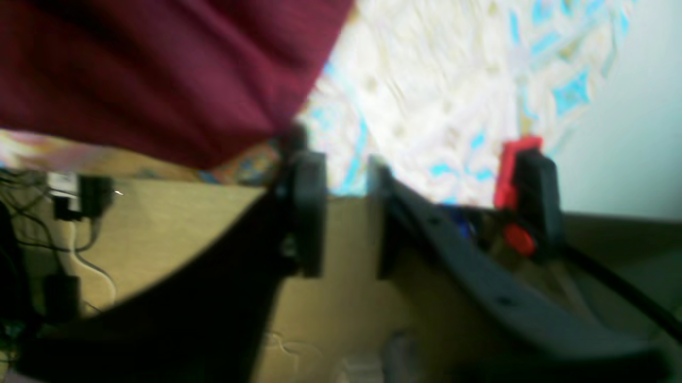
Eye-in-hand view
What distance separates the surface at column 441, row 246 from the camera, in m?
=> 0.071 metres
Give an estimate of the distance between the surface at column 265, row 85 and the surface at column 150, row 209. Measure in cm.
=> 90.5 centimetres
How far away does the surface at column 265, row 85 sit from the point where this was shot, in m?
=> 0.133 metres
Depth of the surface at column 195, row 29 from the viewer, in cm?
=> 11.5 centimetres
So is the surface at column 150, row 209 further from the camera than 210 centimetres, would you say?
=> no
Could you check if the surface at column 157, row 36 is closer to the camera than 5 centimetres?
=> no
